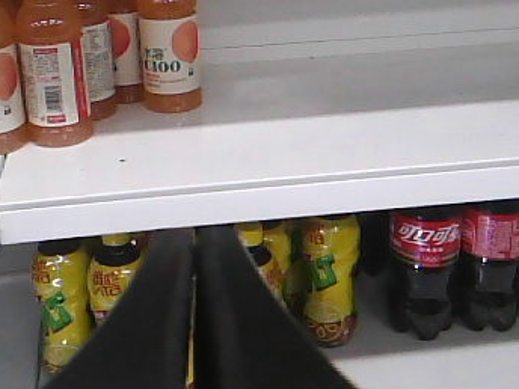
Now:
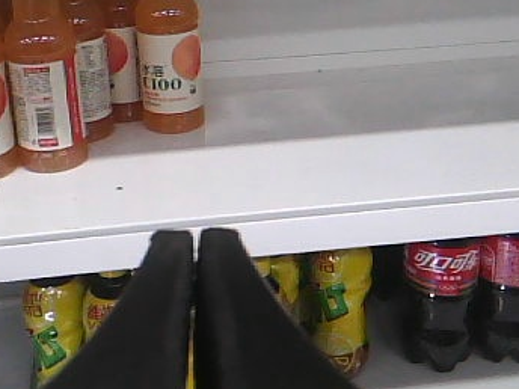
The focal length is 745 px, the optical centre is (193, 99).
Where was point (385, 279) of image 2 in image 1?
[372, 253]
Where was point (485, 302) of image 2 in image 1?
[466, 273]
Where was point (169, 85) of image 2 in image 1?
[169, 67]
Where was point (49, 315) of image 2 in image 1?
[56, 282]
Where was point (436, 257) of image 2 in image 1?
[420, 230]
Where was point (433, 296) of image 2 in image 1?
[417, 267]
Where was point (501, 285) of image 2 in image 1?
[482, 257]
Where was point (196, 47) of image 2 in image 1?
[194, 32]
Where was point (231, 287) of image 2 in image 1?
on the gripper
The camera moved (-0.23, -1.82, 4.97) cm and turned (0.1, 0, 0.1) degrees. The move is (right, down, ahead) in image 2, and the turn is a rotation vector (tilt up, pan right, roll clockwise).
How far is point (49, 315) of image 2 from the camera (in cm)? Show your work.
Match in image 1: (56, 282)
Lens distortion: small
Corrected for the turn = (56, 282) rotated by (-0.1, 0, -0.1) degrees = (56, 284)
Parallax in y = 284 - 315 = -31 px
Pixels from centre = 284 - 99 = 185 px
Depth = (focal length × move down - pixels from centre × move ahead) / parallax = (745 × (-1.82) - 185 × 4.97) / (-31) = (-1355.9 - 919.45) / (-31) = -2275.35 / (-31) = 73.4 cm
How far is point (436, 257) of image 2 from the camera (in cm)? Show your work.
Match in image 1: (420, 230)
Lens distortion: small
Corrected for the turn = (420, 230) rotated by (-0.1, 0, -0.1) degrees = (420, 231)
Parallax in y = 231 - 257 = -26 px
Pixels from centre = 231 - 99 = 132 px
Depth = (focal length × move down - pixels from centre × move ahead) / parallax = (745 × (-1.82) - 132 × 4.97) / (-26) = (-1355.9 - 656.04) / (-26) = -2011.94 / (-26) = 77.4 cm
